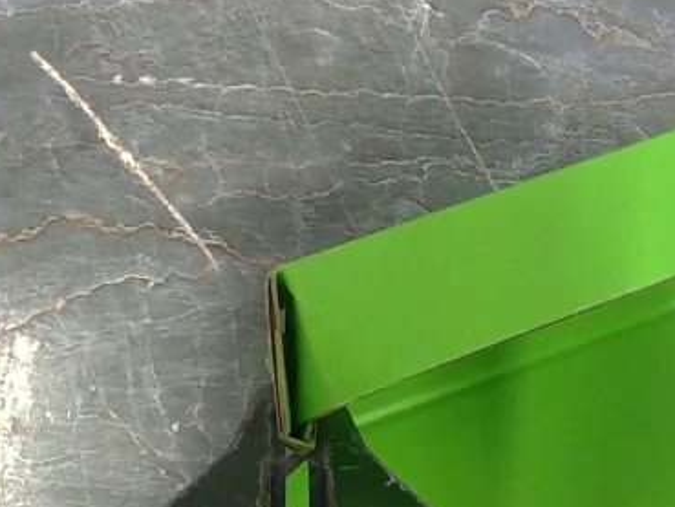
Question: Checking: how far is point 522,370 from point 291,68 (m)? Round it. Answer in a sentence.
Answer: Taking depth into account, point 522,370 and point 291,68 are 0.10 metres apart.

Question: the depth at point 19,207 (m)? Round it. Answer in a sentence.
Answer: From where the picture was taken, point 19,207 is about 0.17 metres away.

Question: Work out how far point 267,394 is from the camera's viewpoint. (Unit: m) Round it. Answer in a sentence.
Answer: Seen from the camera, point 267,394 lies at a depth of 0.18 metres.

Question: Distance, point 19,207 to point 525,453 (m)? Round it. Answer in a sentence.
Answer: A straight line from point 19,207 to point 525,453 would be 0.14 metres long.

Question: how far apart point 171,469 and point 220,357
(Unit: m) Round it. Answer in a sentence.
Answer: A string stretched from point 171,469 to point 220,357 would measure 0.03 metres.

Question: Point 171,469 — depth (m)? Round it. Answer in a sentence.
Answer: Point 171,469 appears at a camera distance of 0.17 metres.

Question: Looking at this photo, what's the depth of point 220,357 (m)? Round it. Answer in a sentence.
Answer: Seen from the camera, point 220,357 lies at a depth of 0.18 metres.

Question: From the camera's point of view, is point 291,68 more than 0.4 metres away?
Answer: no

